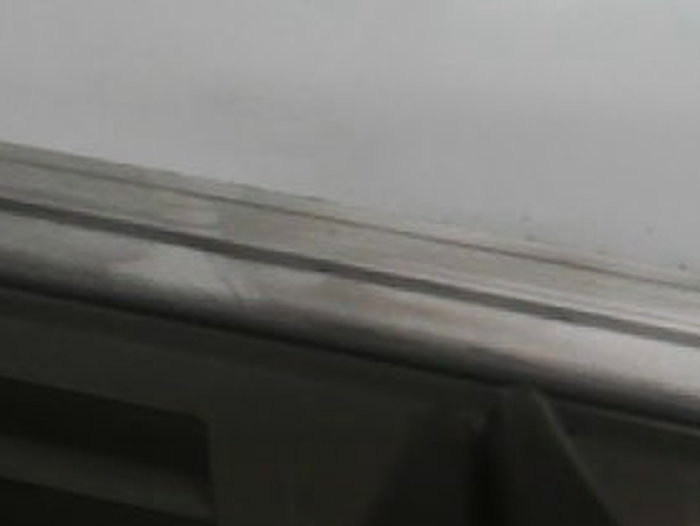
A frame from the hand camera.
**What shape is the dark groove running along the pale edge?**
A long, thin, straight line

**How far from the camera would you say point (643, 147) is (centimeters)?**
19.3 cm or so.

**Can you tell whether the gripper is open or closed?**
No, the dark shapes at the bottom are too dim and blurry to tell for sure.

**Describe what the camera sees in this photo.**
A plain, pale grey surface fills the top of the view, bordered by a lighter metallic-looking edge with a dark groove that slopes down to the right. Below it is a dark area with a recess at the lower left and dark pointed shapes near the bottom. The picture is dim and blurry.

